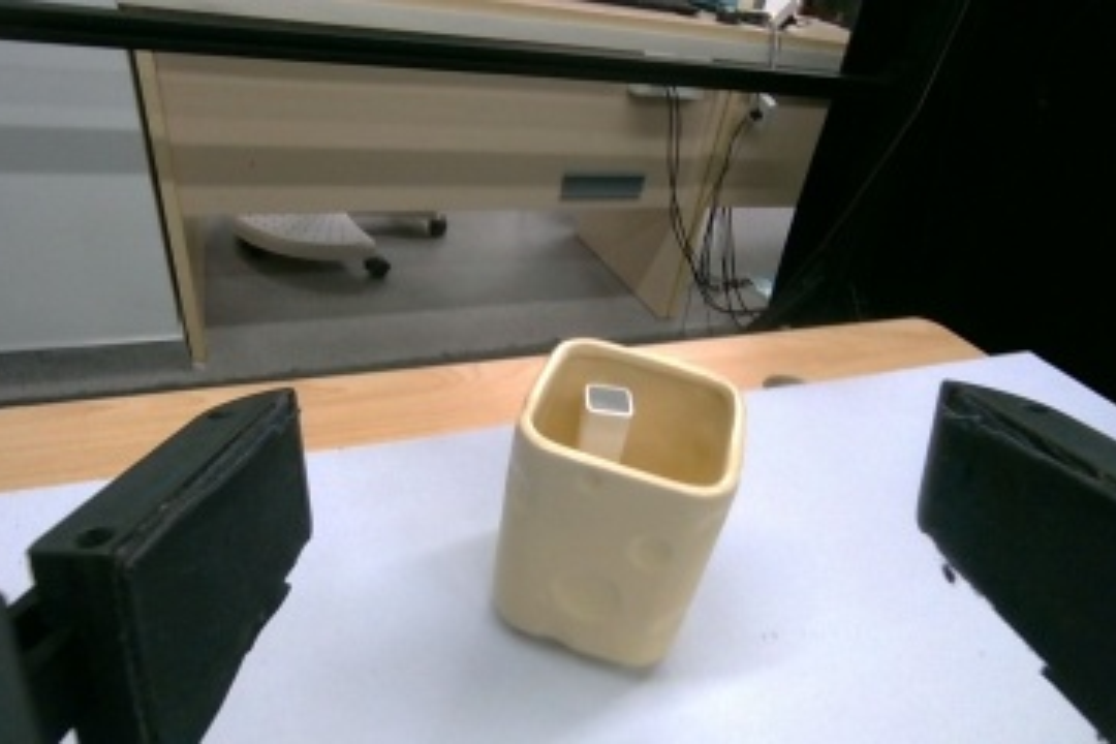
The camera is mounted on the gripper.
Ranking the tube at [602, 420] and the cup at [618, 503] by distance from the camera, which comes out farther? The more distant is the tube.
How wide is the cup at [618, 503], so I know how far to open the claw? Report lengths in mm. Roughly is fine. My estimate is 79 millimeters.
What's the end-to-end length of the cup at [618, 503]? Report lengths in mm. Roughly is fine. My estimate is 126 millimeters.
